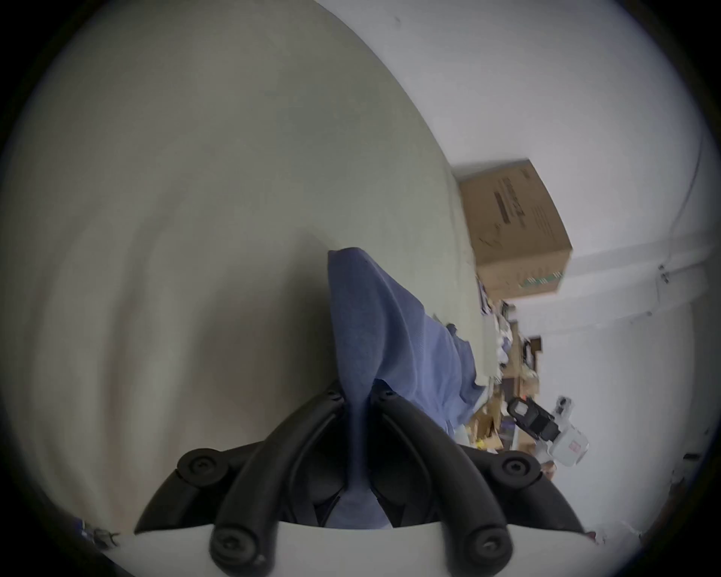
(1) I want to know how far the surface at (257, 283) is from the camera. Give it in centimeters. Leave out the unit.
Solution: 11.1
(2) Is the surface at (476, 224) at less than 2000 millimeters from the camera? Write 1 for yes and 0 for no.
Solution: 1
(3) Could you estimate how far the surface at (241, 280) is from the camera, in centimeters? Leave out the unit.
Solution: 10.4
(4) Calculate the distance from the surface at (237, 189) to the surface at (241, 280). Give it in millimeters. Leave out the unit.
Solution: 55
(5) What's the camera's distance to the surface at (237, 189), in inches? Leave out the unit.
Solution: 4.1
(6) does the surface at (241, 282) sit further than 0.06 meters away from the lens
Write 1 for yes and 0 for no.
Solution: 1
